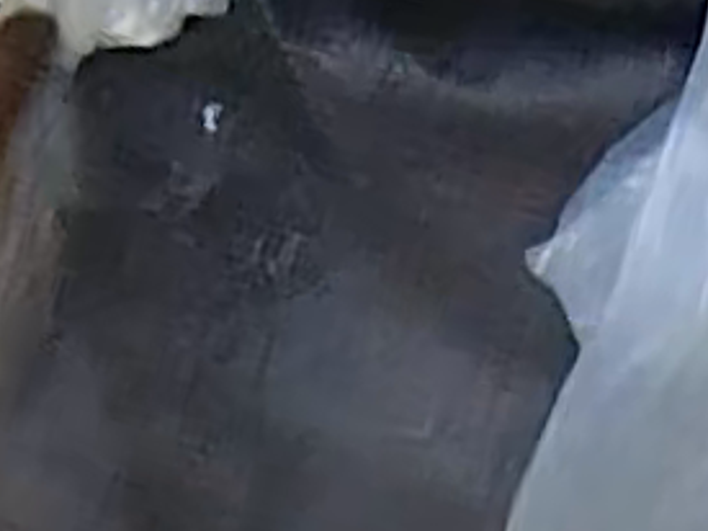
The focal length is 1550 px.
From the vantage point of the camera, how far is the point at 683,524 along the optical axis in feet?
1.718

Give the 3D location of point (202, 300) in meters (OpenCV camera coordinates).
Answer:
(-0.061, 0.014, 0.626)

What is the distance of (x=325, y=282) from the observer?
59.9 centimetres

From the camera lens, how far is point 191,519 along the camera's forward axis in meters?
0.665

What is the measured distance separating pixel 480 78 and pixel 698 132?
0.086 metres

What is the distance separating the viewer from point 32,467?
2.242 feet

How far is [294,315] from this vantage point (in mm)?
611

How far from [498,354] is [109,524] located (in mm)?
198

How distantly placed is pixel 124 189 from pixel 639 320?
239 millimetres

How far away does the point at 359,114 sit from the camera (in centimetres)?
54.2

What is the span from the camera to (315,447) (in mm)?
639

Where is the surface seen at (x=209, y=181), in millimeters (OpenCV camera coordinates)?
(-56, -32, 599)

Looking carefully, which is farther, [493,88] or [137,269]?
[137,269]

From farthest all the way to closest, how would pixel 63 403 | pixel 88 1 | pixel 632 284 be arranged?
pixel 63 403, pixel 88 1, pixel 632 284

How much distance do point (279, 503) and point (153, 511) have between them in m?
0.056

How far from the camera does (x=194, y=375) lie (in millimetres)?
636

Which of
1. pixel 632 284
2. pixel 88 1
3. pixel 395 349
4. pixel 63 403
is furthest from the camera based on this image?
pixel 63 403

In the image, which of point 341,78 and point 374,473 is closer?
point 341,78

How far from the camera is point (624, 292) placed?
1.542 ft

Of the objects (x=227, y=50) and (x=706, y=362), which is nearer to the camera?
(x=706, y=362)

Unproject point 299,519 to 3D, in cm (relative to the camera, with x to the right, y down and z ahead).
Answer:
(-2.3, 10.7, 65.6)

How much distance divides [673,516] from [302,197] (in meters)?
0.178

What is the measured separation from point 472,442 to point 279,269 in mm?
102
